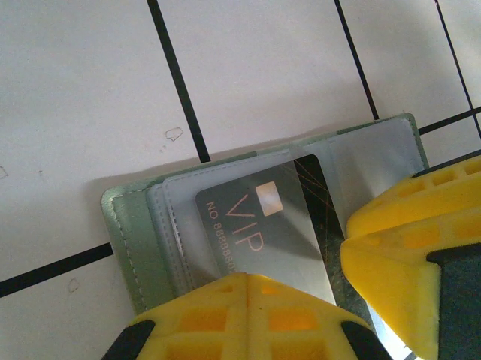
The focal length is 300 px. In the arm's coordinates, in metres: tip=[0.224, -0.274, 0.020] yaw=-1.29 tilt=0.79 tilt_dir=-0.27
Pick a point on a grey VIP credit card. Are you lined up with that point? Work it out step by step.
Grey VIP credit card: at (278, 232)
Where the gripper would land, going straight down: (225, 284)
Offset right in the image: about 0.016 m
Offset up in the image: about 0.018 m
Image right, in the arm's axes = (cos(yaw), sin(yaw)) = (cos(-1.29), sin(-1.29)) = (0.277, -0.961)
Image up, in the arm's axes = (-sin(yaw), cos(yaw)) = (0.961, 0.277)
Move = offset right * image right + offset up * image up = 0.016 * (0.277, -0.961) + 0.018 * (0.961, 0.277) = (0.022, -0.010) m
Target = tip + move = (0.224, -0.274) + (0.022, -0.010) = (0.246, -0.284) m
Distance to move = sqrt(0.022^2 + (-0.010)^2) = 0.024 m
Lined up (within 0.02 m)? 0.024 >= 0.02, so no
